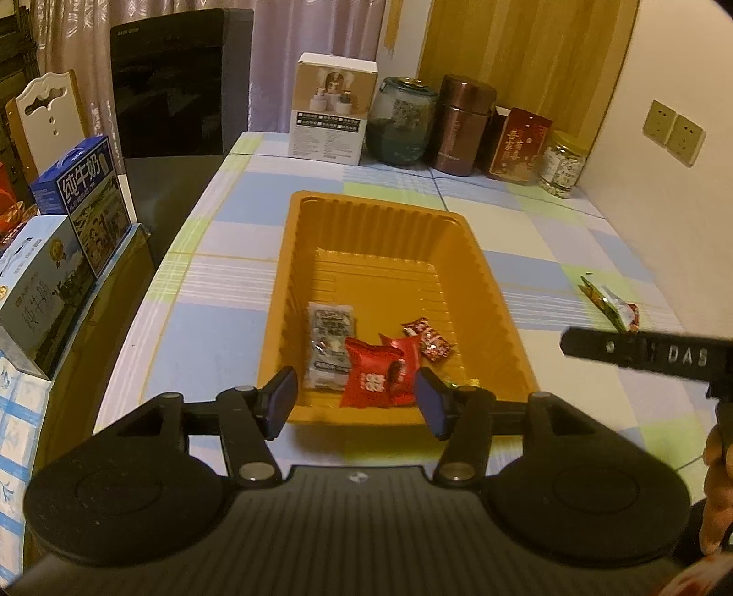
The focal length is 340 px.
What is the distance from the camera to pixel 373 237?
0.410 metres

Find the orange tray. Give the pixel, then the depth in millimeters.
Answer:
[463,257], 377 millimeters

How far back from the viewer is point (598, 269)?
49.8cm

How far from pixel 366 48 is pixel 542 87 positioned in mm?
889

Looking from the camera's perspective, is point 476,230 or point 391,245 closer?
point 391,245

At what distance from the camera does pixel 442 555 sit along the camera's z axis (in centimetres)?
3.9

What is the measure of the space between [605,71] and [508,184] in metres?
0.429

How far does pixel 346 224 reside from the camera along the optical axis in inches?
15.71

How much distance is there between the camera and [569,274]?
47.1 cm

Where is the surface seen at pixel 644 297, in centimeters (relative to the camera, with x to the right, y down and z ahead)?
(53.3, 1.5, 46.6)

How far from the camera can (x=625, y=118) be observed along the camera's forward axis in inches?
21.74

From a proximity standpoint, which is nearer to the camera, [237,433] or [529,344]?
[237,433]

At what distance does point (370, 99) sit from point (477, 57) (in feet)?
0.922

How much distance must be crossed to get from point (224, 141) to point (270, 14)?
85.1 cm

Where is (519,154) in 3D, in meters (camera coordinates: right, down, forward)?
(0.344, -0.284, 0.623)

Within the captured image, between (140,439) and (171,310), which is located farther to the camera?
(171,310)

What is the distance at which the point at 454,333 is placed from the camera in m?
0.354

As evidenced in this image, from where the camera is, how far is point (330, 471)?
0.198ft
